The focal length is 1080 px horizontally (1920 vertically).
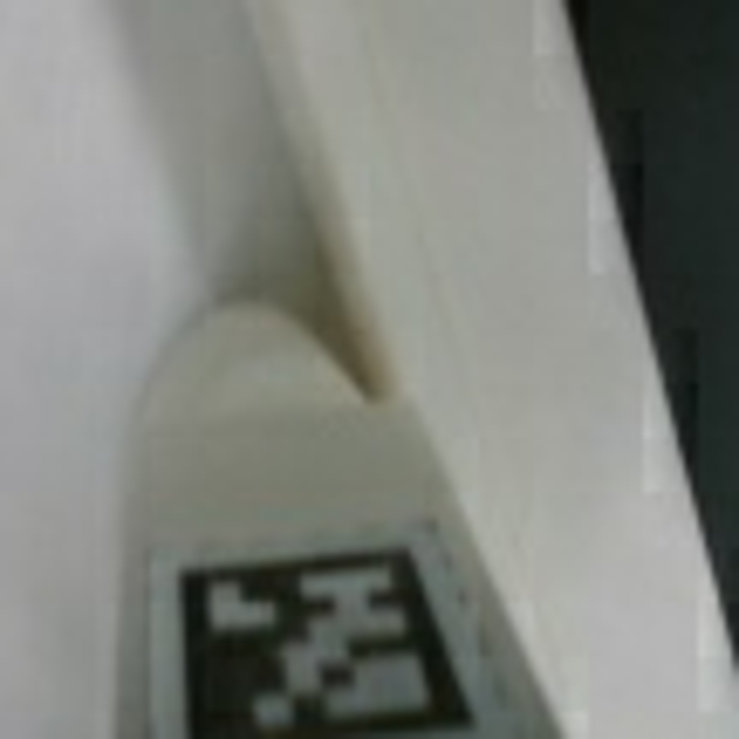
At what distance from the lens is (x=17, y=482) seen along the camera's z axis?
13.8 cm

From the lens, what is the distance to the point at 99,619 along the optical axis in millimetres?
143

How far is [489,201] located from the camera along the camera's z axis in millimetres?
123

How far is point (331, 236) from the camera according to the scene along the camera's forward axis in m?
0.132

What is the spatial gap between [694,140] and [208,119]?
0.231 feet

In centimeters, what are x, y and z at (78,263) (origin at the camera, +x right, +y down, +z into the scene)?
(-3.8, -0.8, 13.8)

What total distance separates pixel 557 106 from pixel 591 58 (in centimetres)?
3.5

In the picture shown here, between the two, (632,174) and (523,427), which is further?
(632,174)

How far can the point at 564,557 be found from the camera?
0.129 meters

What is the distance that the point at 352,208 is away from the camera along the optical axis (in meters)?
0.120

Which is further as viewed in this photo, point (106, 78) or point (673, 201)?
point (673, 201)

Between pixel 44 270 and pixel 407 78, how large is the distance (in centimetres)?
5.0

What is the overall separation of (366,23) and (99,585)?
5.7 centimetres

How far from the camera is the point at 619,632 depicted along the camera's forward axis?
132mm

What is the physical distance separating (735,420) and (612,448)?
47 millimetres

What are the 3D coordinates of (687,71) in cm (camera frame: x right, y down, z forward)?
(4.5, -2.4, 16.0)

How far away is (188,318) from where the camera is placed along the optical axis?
0.466ft

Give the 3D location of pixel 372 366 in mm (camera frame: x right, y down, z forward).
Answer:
(0, 0, 130)

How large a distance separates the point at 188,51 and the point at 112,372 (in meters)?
0.025

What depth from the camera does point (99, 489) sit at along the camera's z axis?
0.141 metres
